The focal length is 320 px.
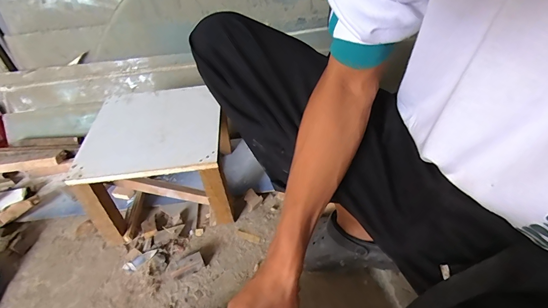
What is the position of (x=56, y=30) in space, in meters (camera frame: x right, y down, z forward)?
(-0.617, -0.351, 0.906)

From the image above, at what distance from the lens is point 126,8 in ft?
2.864

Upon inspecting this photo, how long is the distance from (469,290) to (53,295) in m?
0.737

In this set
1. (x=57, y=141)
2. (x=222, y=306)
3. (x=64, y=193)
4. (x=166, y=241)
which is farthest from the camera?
(x=57, y=141)

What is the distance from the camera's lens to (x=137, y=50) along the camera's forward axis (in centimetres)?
95.0

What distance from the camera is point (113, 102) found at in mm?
763

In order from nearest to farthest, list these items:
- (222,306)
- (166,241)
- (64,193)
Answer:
(222,306) → (166,241) → (64,193)

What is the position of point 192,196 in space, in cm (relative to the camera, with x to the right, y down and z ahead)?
(-18.8, 9.7, 73.2)

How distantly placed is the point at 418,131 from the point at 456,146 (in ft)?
0.315

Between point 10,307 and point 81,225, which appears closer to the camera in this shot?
point 10,307

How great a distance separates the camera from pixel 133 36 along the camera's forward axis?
3.048ft

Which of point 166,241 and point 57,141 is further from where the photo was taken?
point 57,141

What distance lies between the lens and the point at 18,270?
697mm

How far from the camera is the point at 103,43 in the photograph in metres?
0.909

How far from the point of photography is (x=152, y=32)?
929 millimetres

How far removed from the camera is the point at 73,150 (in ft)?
2.972

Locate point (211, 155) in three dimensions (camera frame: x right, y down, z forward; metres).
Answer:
(-0.119, 0.002, 0.614)

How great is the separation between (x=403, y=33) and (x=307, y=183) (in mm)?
189

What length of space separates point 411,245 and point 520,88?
0.240 m

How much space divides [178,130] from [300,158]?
39.4 cm

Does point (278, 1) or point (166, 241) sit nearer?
point (166, 241)

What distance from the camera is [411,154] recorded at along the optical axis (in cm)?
37.7

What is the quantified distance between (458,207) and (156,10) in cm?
90.8
